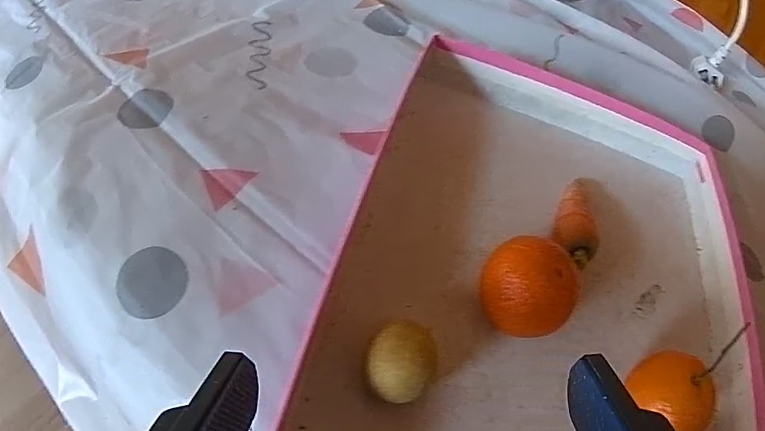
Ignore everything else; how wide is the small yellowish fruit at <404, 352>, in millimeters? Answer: Looks like 23mm.
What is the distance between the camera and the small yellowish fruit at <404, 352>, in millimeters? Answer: Depth: 158mm.
